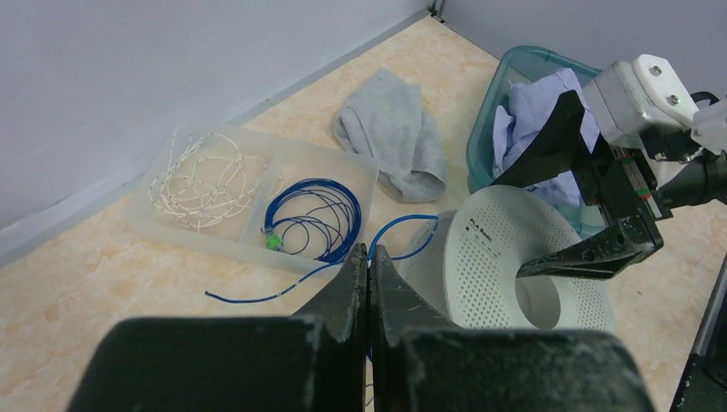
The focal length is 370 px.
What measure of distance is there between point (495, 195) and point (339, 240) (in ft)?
0.81

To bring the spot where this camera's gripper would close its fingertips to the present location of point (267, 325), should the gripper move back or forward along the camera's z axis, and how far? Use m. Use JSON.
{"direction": "back", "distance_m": 0.115}

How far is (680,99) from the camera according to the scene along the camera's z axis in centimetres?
18.9

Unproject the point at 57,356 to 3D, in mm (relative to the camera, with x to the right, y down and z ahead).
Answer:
(-340, 164, 399)

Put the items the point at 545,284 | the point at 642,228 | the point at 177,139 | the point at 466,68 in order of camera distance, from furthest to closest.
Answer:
the point at 466,68
the point at 177,139
the point at 545,284
the point at 642,228

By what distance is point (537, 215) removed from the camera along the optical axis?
33.9 centimetres

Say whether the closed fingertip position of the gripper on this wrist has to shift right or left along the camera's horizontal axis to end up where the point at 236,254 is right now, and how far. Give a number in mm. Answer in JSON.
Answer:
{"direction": "left", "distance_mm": 168}

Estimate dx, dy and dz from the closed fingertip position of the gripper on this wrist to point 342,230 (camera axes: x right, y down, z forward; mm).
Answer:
(-38, 15, 368)

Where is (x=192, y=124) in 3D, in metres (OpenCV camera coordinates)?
(-0.257, -0.119, 0.536)

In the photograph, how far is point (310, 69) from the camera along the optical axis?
26.78 inches

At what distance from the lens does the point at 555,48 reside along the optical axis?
76.1 cm

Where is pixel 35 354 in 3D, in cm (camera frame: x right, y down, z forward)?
(-36.2, 16.1, 39.7)

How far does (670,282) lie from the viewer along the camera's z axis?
550 mm

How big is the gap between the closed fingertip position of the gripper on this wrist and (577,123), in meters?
0.22

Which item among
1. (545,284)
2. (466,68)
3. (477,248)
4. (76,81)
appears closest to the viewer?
(477,248)

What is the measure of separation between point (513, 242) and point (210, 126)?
441 millimetres

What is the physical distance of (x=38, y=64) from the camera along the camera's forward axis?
36.9 cm

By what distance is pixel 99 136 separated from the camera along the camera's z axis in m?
0.47

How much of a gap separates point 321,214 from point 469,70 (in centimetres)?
44.8

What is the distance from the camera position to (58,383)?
387 millimetres

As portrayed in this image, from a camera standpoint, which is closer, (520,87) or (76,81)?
(76,81)

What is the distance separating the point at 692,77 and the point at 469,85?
0.38 meters

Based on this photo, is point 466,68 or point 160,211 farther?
point 466,68

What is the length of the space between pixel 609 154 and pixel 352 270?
25.2 cm

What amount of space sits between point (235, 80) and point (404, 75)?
0.31 m

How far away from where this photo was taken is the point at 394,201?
22.01 inches

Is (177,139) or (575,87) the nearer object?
(177,139)
